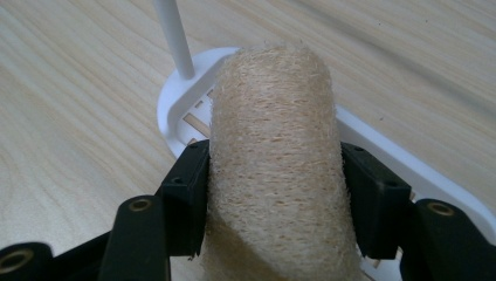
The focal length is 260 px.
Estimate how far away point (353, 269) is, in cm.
6.8
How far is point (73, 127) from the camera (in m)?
0.13
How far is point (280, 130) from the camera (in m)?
0.07
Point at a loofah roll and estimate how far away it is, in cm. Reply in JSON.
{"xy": [281, 234], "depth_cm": 6.2}
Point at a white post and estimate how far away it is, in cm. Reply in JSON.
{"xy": [171, 26], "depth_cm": 9.3}
